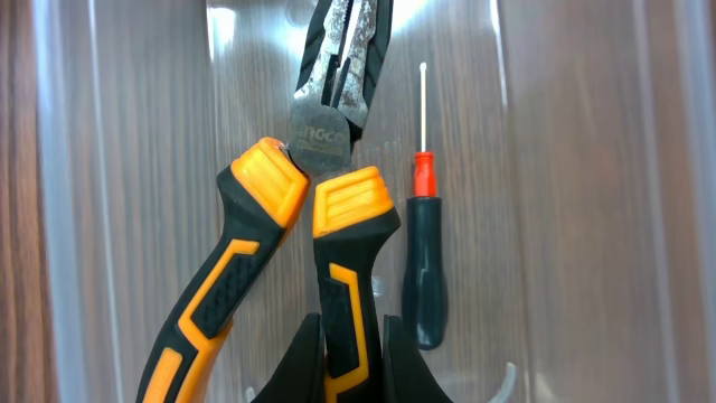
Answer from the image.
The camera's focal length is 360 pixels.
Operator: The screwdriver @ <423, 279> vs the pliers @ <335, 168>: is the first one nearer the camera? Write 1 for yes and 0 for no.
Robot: 0
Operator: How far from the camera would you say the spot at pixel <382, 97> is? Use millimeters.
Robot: 199 mm.
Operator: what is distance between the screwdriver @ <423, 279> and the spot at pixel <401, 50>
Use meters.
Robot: 0.124 m.
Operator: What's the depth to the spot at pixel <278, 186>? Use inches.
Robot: 3.2 in.
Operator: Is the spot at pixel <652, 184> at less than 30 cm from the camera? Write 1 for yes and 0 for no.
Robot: 1
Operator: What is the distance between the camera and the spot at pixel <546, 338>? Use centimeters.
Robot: 20.0 cm.
